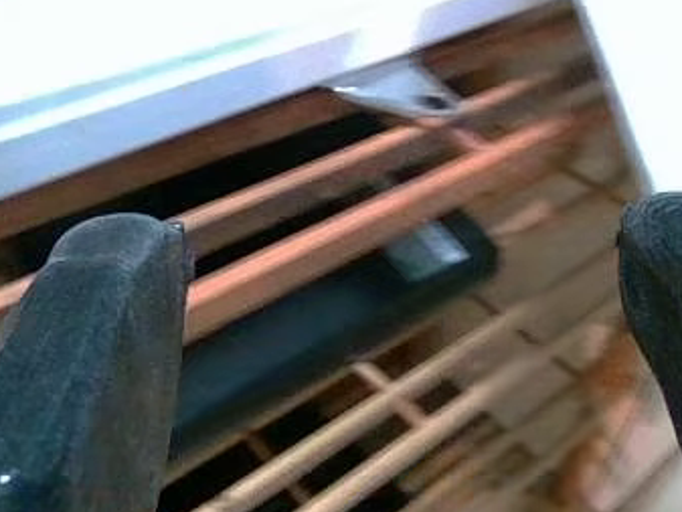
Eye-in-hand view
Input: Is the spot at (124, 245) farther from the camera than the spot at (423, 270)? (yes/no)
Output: no
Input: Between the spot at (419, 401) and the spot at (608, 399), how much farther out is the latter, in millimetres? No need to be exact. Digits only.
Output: 281
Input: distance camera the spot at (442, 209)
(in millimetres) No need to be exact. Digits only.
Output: 309
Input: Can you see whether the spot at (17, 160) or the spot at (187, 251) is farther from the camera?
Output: spot at (17, 160)
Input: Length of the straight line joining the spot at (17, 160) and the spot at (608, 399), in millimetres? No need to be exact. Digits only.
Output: 629
